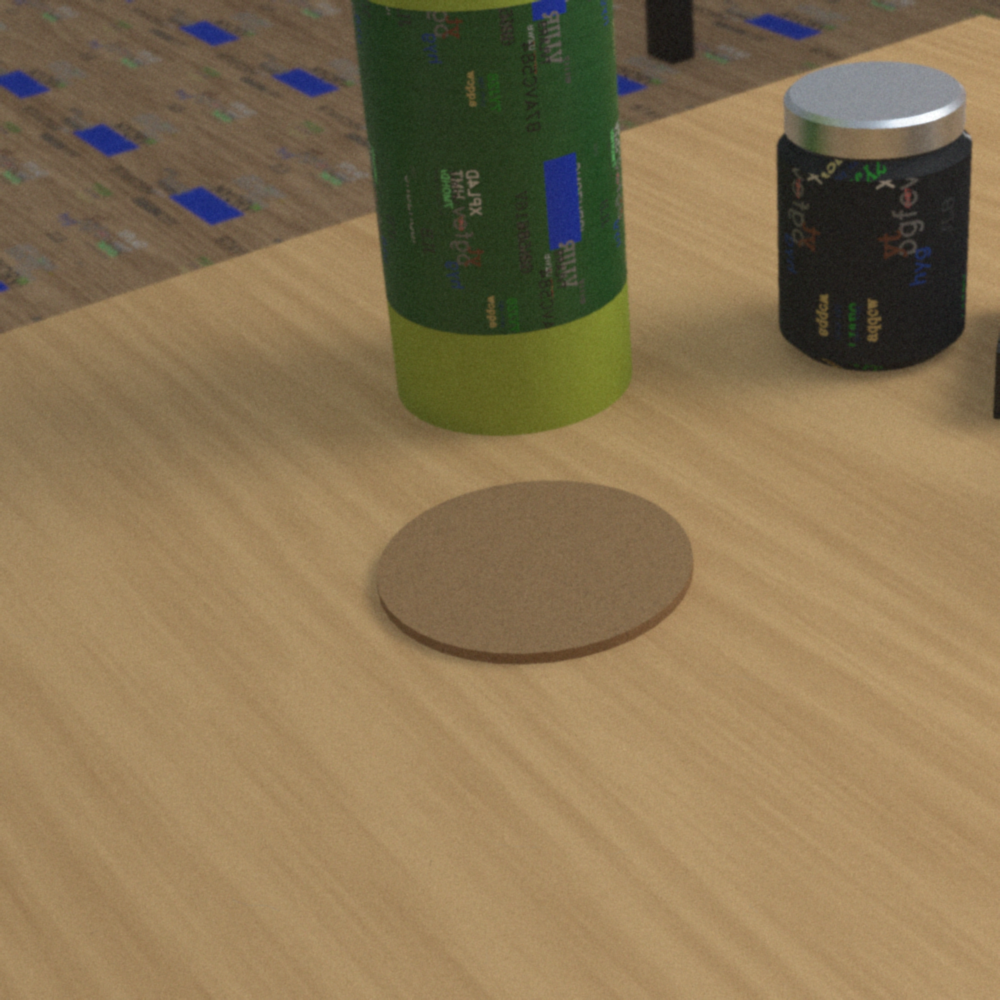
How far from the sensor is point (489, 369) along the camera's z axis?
2.376 ft

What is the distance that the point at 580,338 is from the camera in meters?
0.727

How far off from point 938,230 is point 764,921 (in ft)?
0.996

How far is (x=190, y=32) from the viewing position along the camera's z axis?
344.7 centimetres

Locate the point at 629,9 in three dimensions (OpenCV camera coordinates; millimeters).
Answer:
(210, -796, 3365)

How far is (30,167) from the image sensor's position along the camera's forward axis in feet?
9.749

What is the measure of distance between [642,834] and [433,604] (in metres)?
0.124

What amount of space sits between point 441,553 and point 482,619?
0.041 metres

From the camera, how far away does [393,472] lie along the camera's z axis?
2.368 feet

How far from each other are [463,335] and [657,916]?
0.262m

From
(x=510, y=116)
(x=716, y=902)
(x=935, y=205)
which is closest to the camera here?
(x=716, y=902)

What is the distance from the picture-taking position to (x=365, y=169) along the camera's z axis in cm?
286.1

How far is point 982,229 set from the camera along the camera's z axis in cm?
85.4

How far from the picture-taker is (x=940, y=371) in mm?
753

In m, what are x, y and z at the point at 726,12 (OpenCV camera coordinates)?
(0.362, -0.779, 3.313)

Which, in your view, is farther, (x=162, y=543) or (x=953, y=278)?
(x=953, y=278)

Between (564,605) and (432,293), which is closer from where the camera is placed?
(564,605)
